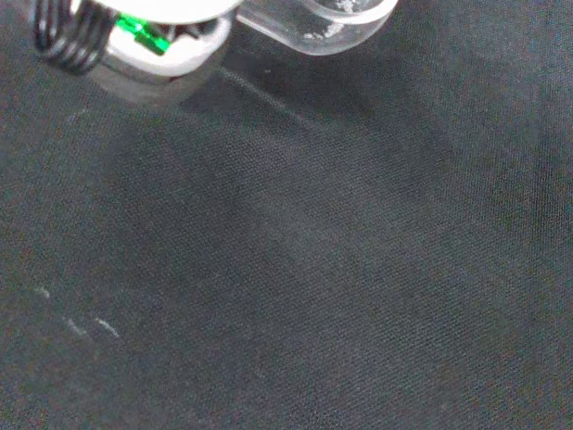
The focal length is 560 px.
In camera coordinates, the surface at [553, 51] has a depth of 172 mm.
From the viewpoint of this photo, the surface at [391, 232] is 141 mm away.
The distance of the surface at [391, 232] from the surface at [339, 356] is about 34 mm.
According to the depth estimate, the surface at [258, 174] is 139 mm from the camera.
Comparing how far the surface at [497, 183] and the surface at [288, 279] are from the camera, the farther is the surface at [497, 183].
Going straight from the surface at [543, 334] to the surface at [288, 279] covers 64 mm.
